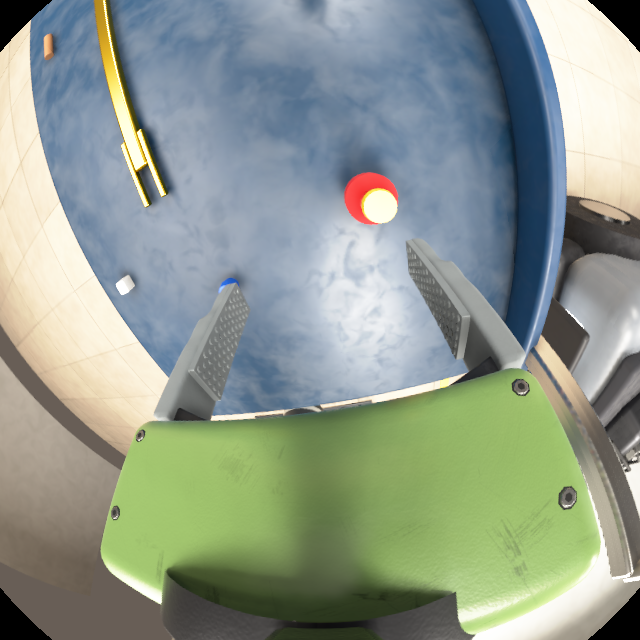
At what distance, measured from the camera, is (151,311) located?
1.062 ft

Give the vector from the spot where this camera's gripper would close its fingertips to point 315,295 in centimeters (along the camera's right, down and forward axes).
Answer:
(-0.7, -0.5, 16.4)

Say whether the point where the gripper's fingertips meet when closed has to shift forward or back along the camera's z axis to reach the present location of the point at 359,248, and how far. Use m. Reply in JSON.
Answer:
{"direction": "forward", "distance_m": 0.126}

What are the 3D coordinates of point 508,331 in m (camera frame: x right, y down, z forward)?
(0.058, 0.004, 0.063)

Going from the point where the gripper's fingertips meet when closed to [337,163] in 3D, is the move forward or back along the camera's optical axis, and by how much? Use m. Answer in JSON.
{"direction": "forward", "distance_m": 0.071}

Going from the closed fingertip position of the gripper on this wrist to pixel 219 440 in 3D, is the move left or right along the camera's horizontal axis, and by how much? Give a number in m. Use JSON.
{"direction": "left", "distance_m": 0.023}

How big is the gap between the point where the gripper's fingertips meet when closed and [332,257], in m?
0.142

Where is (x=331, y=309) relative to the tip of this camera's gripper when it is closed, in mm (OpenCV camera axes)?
(13, 12, 176)

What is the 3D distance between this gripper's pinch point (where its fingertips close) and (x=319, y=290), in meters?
0.160

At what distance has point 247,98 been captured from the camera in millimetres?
171

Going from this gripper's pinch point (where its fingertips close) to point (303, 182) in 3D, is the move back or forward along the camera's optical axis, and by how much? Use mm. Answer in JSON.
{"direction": "forward", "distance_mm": 84}

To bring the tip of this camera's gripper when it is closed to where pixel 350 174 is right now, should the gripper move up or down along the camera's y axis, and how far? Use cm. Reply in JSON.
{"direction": "up", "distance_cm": 12.0}

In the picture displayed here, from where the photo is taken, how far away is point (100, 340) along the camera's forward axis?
155.1cm

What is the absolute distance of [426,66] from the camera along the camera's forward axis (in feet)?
0.466

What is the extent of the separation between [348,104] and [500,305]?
33.3 cm

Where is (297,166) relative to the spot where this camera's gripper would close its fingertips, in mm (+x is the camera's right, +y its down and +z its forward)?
(-24, -127, 74)

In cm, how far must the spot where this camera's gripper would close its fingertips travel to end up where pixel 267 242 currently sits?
15.0

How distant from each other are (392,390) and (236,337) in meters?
0.355

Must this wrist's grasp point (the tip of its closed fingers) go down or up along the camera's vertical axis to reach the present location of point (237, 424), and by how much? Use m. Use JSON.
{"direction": "down", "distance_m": 0.049}

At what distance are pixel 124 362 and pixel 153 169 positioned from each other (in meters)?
2.188
